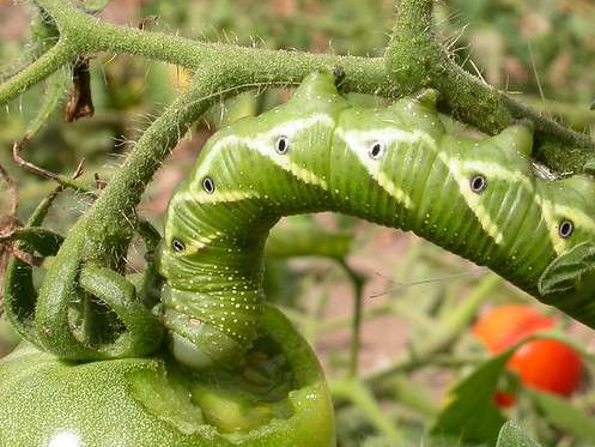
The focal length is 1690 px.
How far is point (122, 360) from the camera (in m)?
0.23
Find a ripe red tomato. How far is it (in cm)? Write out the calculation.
Position in the image: (532, 354)
Opposite edges: (485, 313), (576, 388)
Apparent size = sqrt((576 - 485)^2 + (388 - 313)^2) = 118 px
Actual size ≈ 3.1 cm
Distance = focal length * actual size / apparent size = 1690 * 3.1 / 118 = 44.4 cm
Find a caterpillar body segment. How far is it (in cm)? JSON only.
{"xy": [389, 194], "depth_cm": 21.9}
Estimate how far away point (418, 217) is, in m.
0.22
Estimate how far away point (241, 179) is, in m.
0.22
